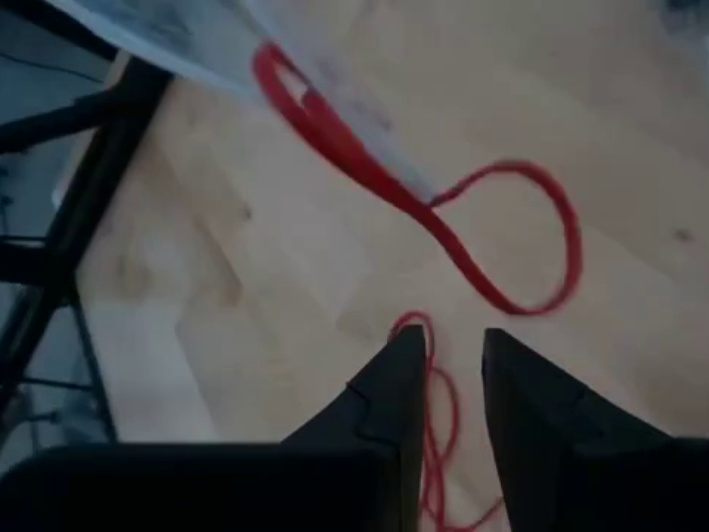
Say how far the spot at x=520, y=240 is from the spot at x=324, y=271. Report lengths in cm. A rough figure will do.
The actual distance between the spot at x=520, y=240 and the spot at x=324, y=271 is close to 13 cm.
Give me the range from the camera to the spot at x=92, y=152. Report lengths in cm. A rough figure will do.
The range from the camera to the spot at x=92, y=152 is 57 cm.
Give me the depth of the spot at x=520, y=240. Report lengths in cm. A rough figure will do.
The range from the camera to the spot at x=520, y=240 is 22 cm.
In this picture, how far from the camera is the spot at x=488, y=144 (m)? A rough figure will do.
Seen from the camera, the spot at x=488, y=144 lies at a depth of 0.24 m.
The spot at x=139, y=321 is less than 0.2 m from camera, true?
No
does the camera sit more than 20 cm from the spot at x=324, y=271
Yes
